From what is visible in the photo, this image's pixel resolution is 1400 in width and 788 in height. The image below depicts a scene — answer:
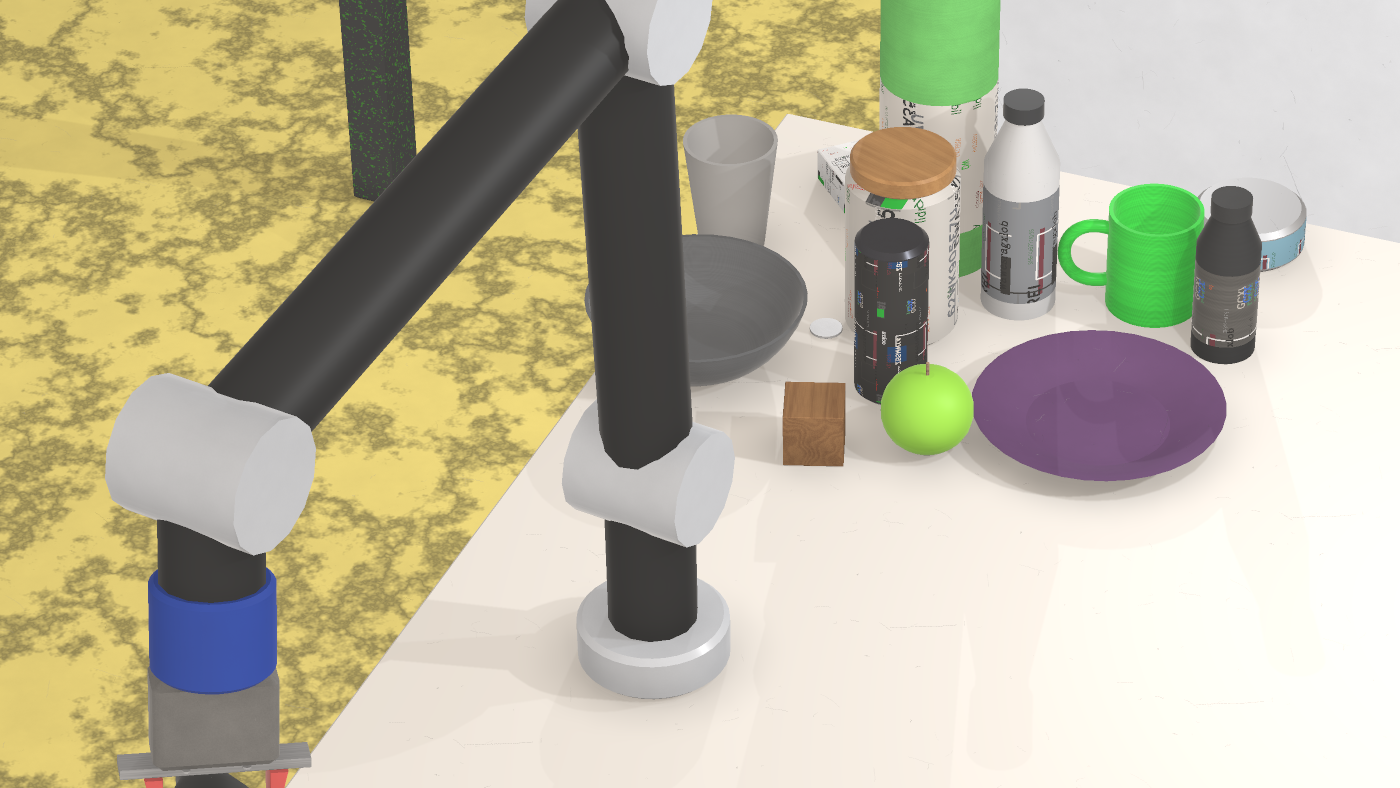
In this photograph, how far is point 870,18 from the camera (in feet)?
16.767

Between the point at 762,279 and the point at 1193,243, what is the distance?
0.319 metres

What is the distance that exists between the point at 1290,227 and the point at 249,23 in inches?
83.14

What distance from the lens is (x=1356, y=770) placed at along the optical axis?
9.291 feet

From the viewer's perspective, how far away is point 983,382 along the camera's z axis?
3.151m

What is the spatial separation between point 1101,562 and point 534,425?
60.43 inches

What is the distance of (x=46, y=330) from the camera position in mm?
4629

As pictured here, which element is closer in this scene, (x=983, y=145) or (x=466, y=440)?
(x=983, y=145)

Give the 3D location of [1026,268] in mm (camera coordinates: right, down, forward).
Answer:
(241, -93, 3218)

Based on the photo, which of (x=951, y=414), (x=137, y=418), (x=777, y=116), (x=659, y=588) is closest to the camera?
(x=137, y=418)

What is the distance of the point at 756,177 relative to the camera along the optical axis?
326.9 centimetres

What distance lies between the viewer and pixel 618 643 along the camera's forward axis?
2895mm

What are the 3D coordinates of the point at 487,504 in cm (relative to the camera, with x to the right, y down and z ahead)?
(-21.3, 11.1, 437.2)

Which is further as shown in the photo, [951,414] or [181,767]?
[951,414]

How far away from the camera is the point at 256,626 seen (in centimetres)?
239.7

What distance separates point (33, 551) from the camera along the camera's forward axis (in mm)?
4323

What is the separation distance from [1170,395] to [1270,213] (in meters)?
0.215
